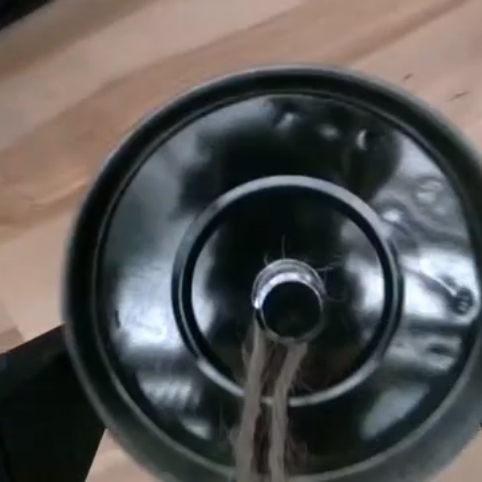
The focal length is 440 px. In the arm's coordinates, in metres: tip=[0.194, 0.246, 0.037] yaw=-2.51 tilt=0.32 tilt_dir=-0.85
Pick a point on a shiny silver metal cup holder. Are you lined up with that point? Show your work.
Shiny silver metal cup holder: pixel (288, 268)
Spot straight below the gripper: (291, 321)
Error right in the image ≈ -0.003 m
Error up in the image ≈ 0.017 m
Image right, in the arm's axes = (cos(yaw), sin(yaw)) = (cos(-2.51), sin(-2.51)) = (-0.807, -0.590)
Image up, in the arm's axes = (-sin(yaw), cos(yaw)) = (0.590, -0.807)
Move = error right · image right + error up · image up = -0.003 · (-0.807, -0.590) + 0.017 · (0.590, -0.807) = (0.012, -0.012) m
Goal = tip + move = (0.194, 0.246) + (0.012, -0.012) = (0.206, 0.234) m
Distance to move = √(0.012² + (-0.012)²) = 0.017 m
Lined up (within 0.02 m)? 0.017 < 0.02, so yes
